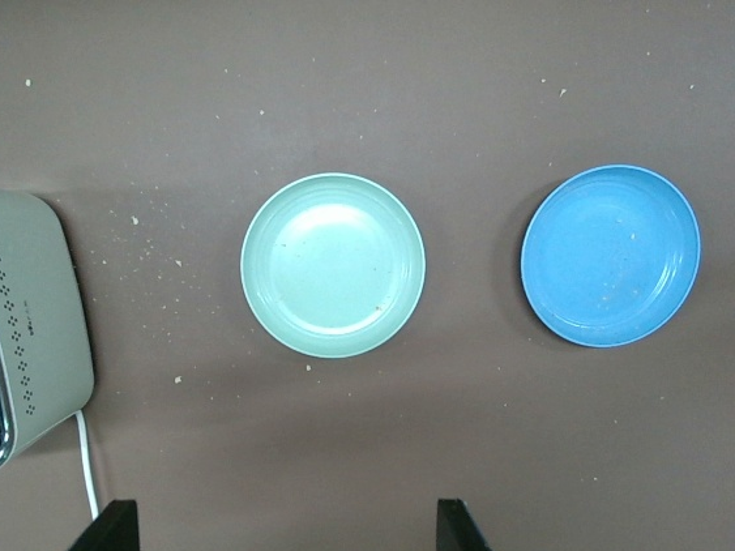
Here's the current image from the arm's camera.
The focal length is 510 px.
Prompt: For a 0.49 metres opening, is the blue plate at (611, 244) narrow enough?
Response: yes

